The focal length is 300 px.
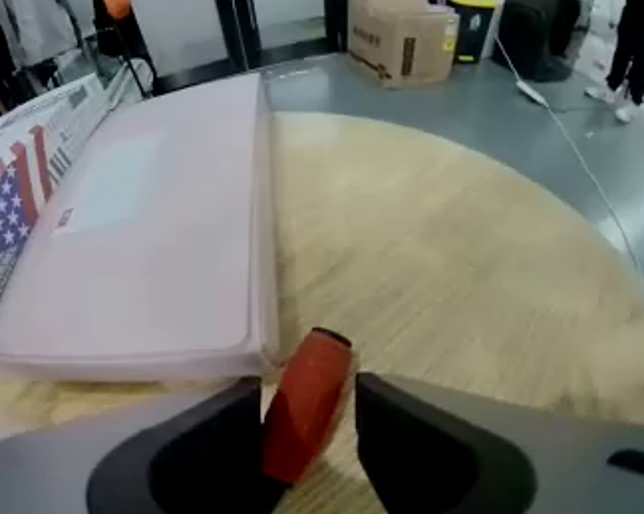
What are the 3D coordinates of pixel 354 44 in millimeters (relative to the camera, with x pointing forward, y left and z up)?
(1926, -260, 1584)

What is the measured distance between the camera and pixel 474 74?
1.87 m

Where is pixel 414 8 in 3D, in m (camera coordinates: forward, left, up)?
(1.511, -0.608, 1.567)

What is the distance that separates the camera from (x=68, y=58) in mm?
1451

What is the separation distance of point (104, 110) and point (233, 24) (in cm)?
221.2

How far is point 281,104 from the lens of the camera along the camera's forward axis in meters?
1.70

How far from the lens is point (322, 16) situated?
1.93 meters

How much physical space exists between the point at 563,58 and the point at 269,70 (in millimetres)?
2477

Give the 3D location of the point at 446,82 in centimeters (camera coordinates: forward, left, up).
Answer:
(178.9, -86.7, 119.0)

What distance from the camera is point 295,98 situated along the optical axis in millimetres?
1730

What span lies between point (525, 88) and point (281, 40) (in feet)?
5.99

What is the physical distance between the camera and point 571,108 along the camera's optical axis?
5.241 feet

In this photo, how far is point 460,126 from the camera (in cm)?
148.1

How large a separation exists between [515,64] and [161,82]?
278.2 cm

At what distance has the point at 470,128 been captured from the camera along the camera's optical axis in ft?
4.82

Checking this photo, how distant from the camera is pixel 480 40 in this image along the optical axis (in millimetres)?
1870
